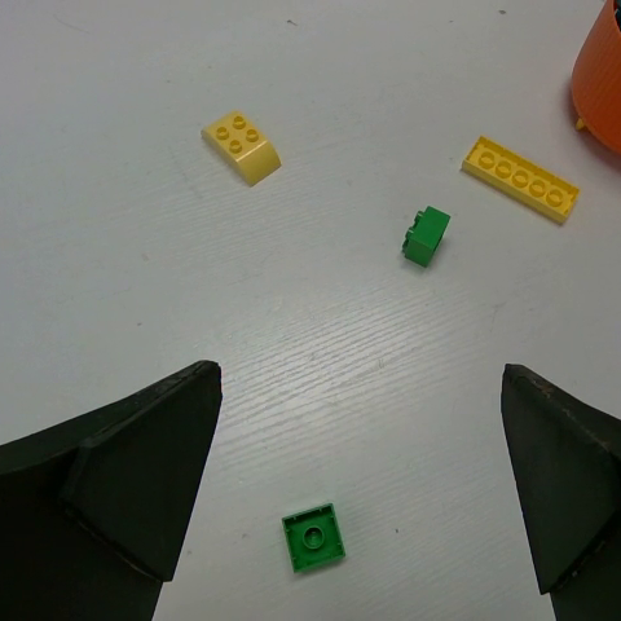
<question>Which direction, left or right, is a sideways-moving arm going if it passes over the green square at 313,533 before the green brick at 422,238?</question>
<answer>Right.</answer>
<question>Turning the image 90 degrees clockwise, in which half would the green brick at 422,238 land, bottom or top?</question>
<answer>Bottom.</answer>
